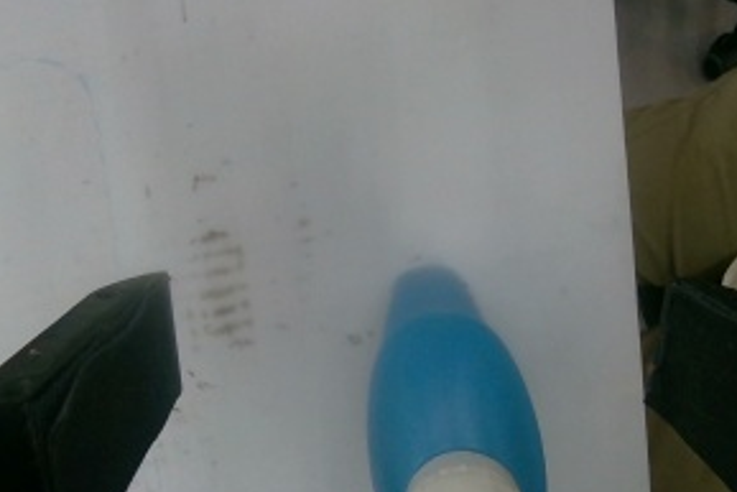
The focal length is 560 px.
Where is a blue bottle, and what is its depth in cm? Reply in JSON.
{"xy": [457, 457], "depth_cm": 15.0}
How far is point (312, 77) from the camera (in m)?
0.316
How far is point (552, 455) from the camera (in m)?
0.327
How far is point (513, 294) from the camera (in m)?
0.319
